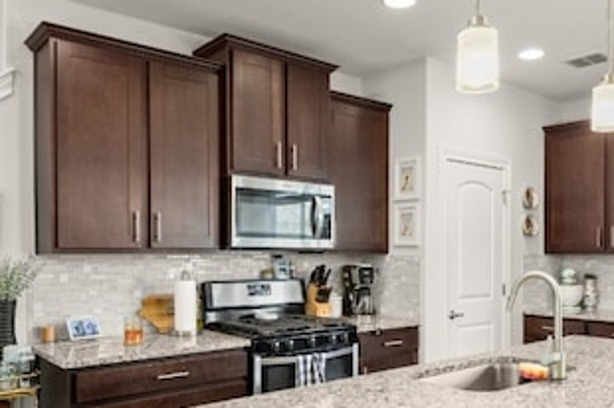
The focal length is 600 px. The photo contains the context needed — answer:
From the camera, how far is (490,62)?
172 cm

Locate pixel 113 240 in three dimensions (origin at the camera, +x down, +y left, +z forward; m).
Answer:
(0.20, 0.99, 3.21)

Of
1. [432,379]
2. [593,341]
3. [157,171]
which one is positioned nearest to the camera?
[432,379]

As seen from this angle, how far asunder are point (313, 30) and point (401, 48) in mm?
647

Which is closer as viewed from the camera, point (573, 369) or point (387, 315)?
point (573, 369)

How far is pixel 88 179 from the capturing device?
10.4 ft

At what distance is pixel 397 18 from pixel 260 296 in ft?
6.24

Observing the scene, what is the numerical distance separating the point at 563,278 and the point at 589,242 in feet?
1.43

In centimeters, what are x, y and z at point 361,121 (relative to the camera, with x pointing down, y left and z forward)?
(-58, -40, 434)

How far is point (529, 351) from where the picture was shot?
2.44 metres

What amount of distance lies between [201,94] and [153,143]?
42 centimetres

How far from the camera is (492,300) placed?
457 cm

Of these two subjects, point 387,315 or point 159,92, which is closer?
point 159,92

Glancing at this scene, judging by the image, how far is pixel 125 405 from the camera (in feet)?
9.22

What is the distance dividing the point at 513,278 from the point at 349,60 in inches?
85.6

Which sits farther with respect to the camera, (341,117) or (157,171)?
(341,117)

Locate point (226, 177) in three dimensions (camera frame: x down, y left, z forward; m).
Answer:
(-0.15, 0.46, 3.60)

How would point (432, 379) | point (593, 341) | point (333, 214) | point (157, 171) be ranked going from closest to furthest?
point (432, 379), point (593, 341), point (157, 171), point (333, 214)

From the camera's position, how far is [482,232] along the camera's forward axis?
4526mm

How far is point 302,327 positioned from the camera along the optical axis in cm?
347

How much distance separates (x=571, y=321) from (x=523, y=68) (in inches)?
76.8

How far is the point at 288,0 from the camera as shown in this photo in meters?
3.32

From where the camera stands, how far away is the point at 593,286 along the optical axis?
193 inches
